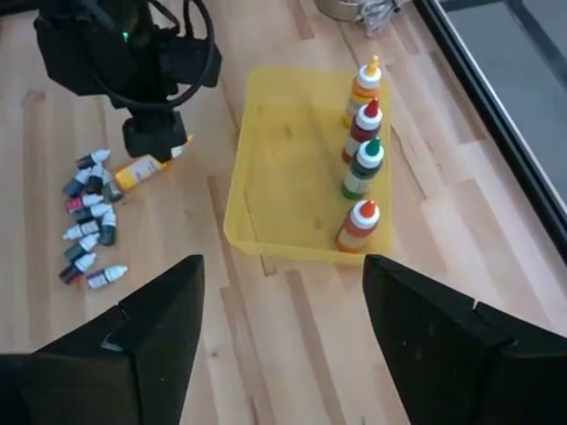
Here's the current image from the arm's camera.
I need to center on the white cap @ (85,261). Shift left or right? left
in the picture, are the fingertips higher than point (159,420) yes
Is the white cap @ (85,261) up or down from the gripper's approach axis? down
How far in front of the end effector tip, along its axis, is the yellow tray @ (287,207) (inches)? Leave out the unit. 15.0
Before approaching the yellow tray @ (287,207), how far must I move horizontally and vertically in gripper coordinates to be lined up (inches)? 1.3 to the right, 4.7 down
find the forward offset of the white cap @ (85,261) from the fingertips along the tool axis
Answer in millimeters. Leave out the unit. 324
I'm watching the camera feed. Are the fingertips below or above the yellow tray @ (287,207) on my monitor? below
